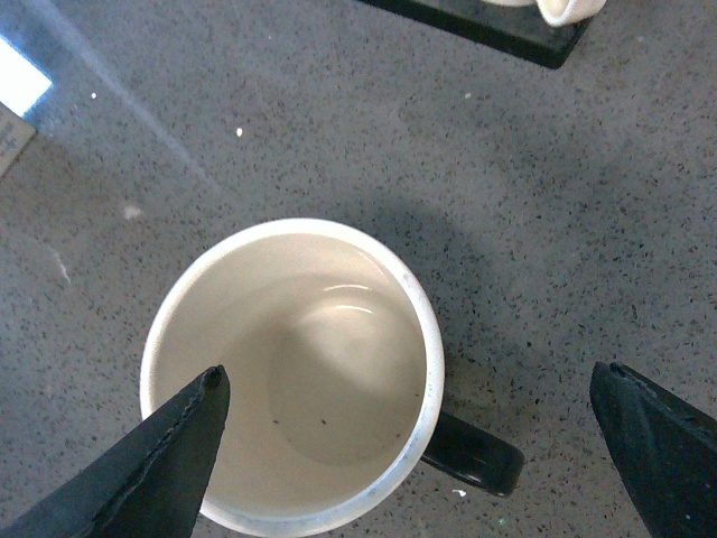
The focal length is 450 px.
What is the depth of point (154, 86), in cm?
31.0
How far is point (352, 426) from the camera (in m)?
0.215
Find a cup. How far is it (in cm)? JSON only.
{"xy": [294, 376], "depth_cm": 22.4}
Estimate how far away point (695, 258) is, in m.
0.216
